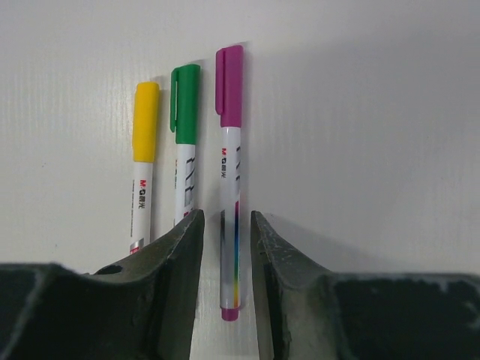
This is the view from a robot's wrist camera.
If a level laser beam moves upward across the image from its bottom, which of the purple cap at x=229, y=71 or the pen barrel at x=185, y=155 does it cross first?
The pen barrel

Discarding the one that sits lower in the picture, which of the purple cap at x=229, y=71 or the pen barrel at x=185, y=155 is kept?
The purple cap

